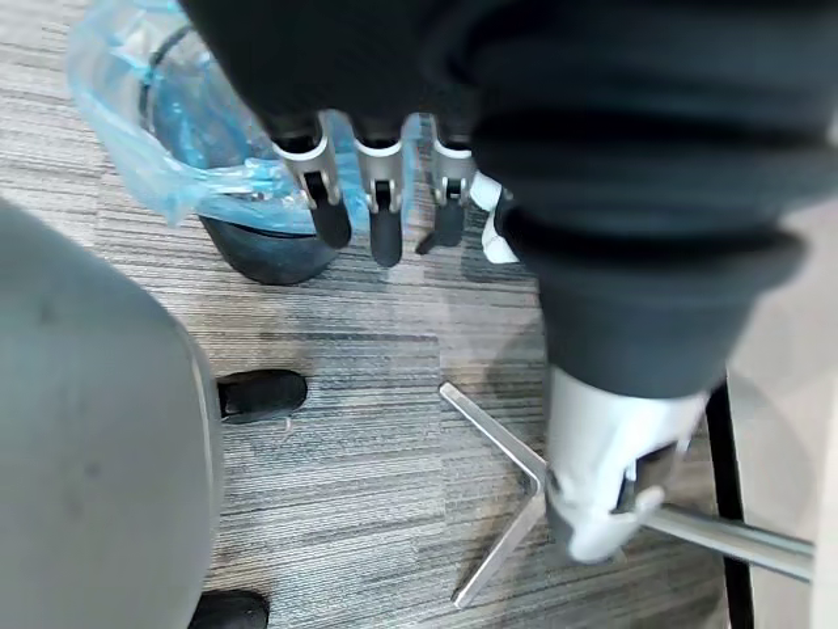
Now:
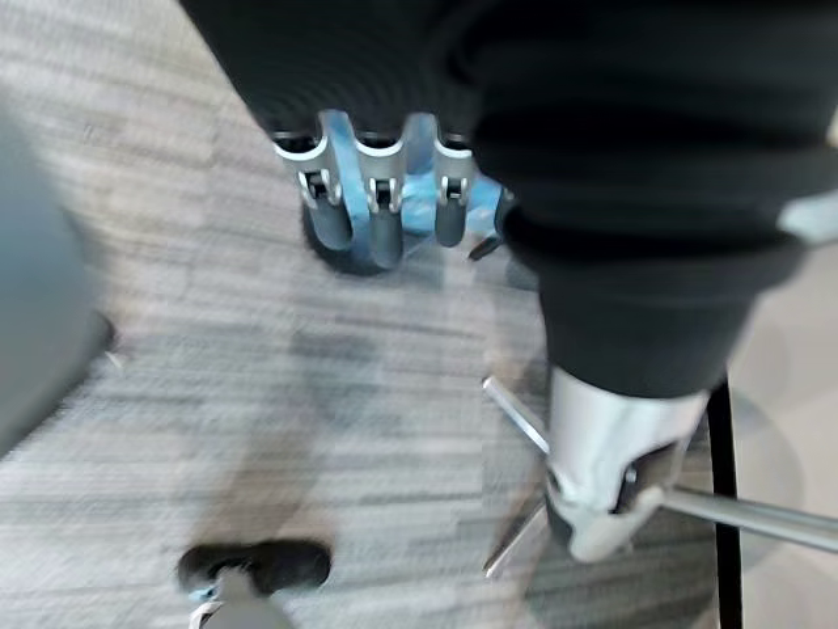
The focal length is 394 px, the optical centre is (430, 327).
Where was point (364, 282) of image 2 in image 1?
[292, 290]
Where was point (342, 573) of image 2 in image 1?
[283, 624]
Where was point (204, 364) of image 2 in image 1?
hidden
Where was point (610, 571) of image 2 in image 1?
[600, 585]
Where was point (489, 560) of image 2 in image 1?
[457, 587]
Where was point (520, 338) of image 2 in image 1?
[480, 338]
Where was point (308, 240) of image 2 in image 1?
[220, 250]
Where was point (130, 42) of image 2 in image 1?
[1, 51]
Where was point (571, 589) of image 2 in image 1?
[555, 609]
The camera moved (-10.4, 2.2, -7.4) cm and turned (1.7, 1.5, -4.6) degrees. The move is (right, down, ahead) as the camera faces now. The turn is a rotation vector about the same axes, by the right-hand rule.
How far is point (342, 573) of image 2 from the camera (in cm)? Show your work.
Match in image 1: (283, 624)
Lens distortion: small
With the camera's turn undone = (283, 624) rotated by (-1.7, -1.5, 4.6) degrees = (243, 632)
Disparity in x = 243 − 342 = -99 px
Pixels from centre = 243 − 430 = -187 px
Depth = (focal length × move right − pixels from centre × move ahead) ÷ disparity = (394 × (-10.4) − (-187) × (-7.4)) ÷ (-99) = (-4097.6 − 1383.8) ÷ (-99) = -5481.4 ÷ (-99) = 55.4 cm
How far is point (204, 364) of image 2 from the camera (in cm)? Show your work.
Match in image 1: hidden, so can't triangulate
Depth ≈ 52.7 cm
